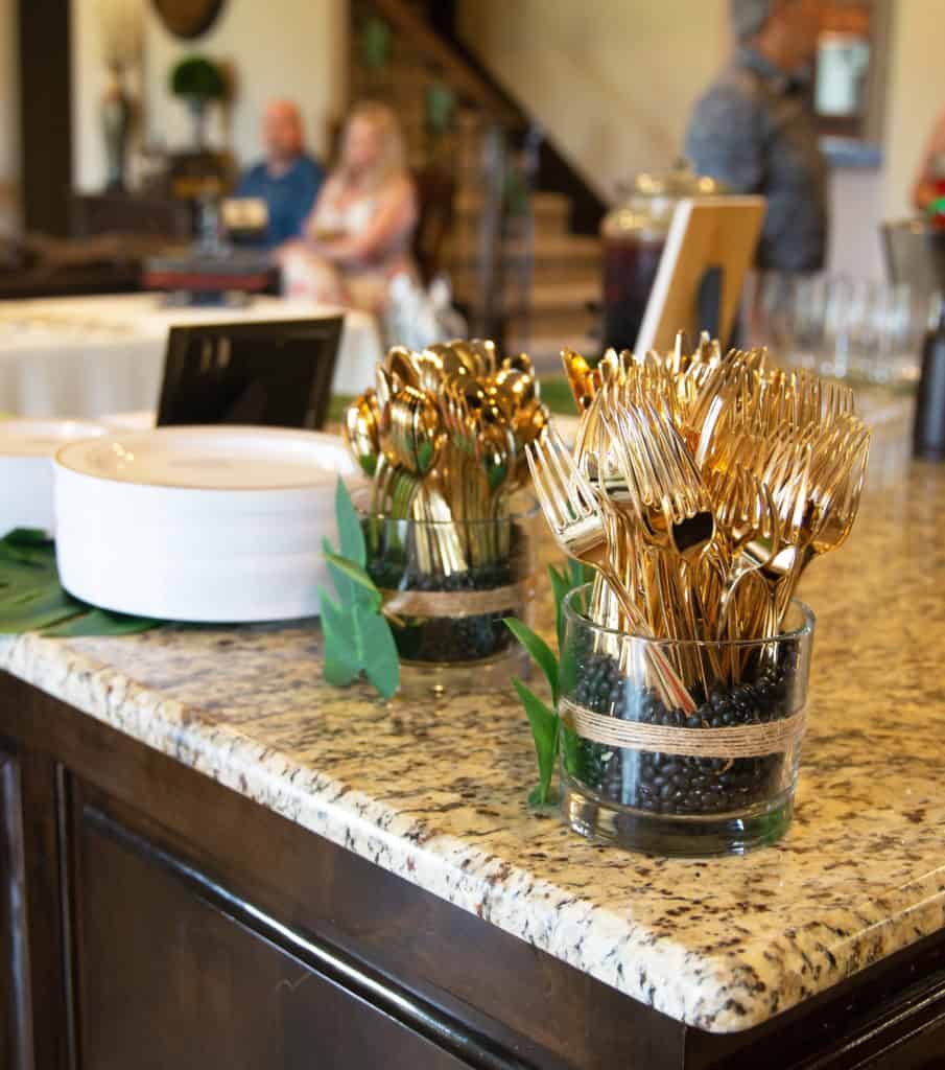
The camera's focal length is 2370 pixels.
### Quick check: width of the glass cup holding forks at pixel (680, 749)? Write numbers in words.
twelve centimetres

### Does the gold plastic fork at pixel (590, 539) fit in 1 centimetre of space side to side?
no

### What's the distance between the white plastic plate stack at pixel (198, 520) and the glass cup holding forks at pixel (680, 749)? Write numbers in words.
forty-two centimetres

